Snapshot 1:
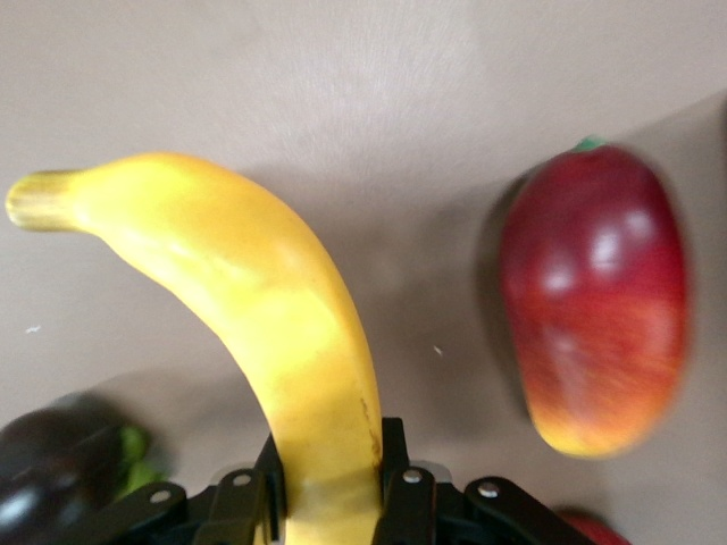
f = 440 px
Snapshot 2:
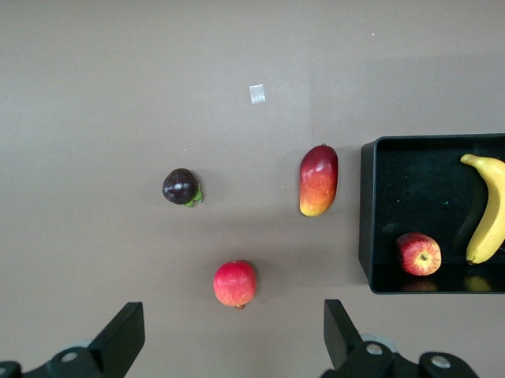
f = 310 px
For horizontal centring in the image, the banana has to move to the left.
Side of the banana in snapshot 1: left.
